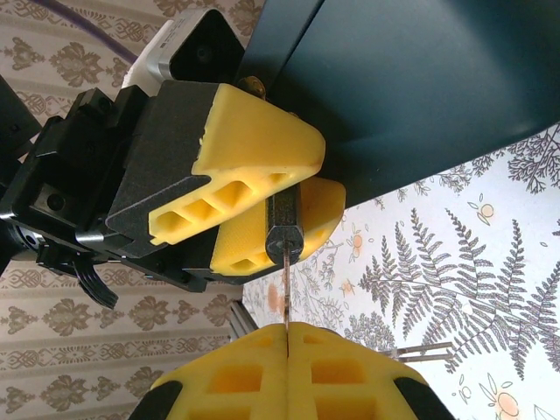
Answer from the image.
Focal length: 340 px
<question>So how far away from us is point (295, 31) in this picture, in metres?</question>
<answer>0.096 metres</answer>
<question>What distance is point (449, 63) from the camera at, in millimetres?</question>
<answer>74 millimetres</answer>
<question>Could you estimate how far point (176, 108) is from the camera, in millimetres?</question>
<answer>114 millimetres</answer>
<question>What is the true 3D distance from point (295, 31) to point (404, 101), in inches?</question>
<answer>1.5 inches</answer>
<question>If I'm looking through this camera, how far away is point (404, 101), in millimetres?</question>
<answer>88 millimetres</answer>
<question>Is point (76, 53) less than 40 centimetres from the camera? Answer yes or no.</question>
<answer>No</answer>
